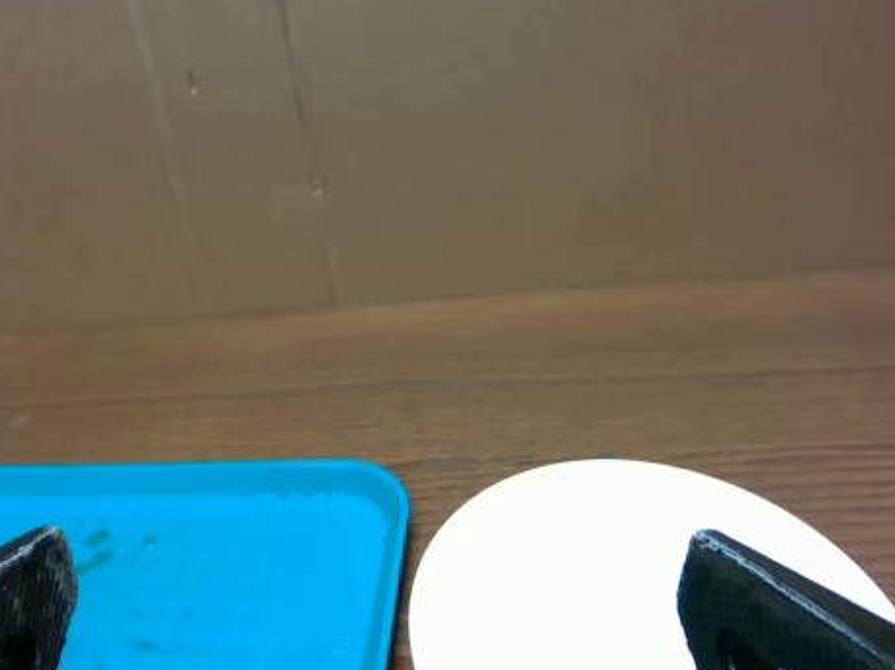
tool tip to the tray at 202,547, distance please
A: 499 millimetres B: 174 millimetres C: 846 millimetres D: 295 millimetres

D

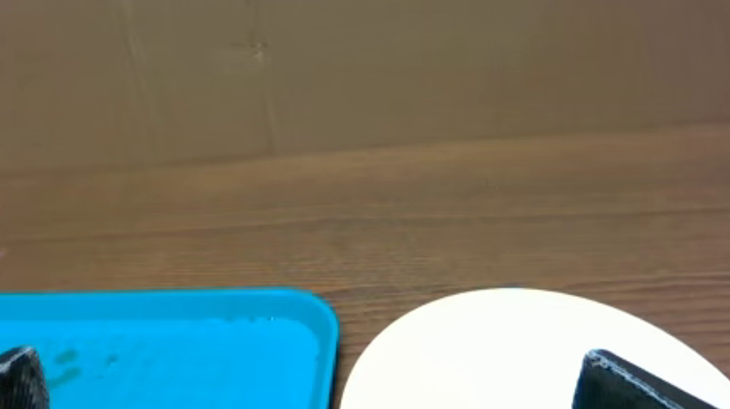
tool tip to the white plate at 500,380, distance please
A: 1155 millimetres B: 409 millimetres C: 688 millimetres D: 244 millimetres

D

